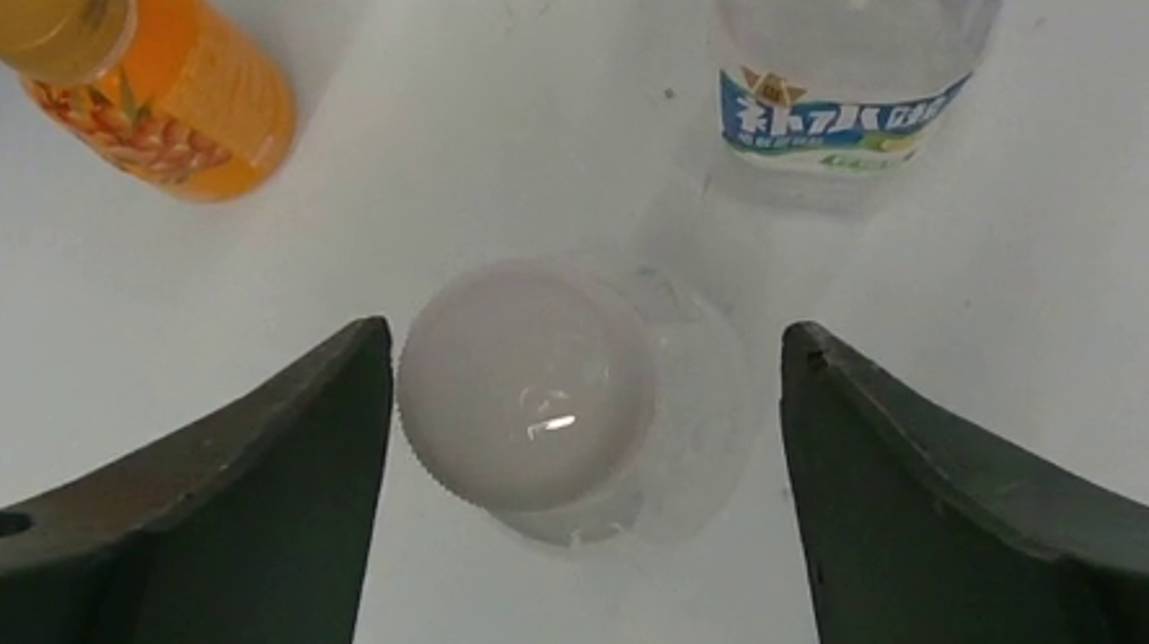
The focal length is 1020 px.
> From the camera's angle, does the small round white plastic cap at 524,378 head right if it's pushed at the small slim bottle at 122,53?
No.
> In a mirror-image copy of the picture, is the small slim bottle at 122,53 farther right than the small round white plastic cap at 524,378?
Yes.
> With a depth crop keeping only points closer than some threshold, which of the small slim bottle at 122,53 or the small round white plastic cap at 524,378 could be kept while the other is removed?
The small round white plastic cap.
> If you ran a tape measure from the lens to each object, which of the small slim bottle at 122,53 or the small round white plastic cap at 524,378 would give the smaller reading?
The small round white plastic cap.
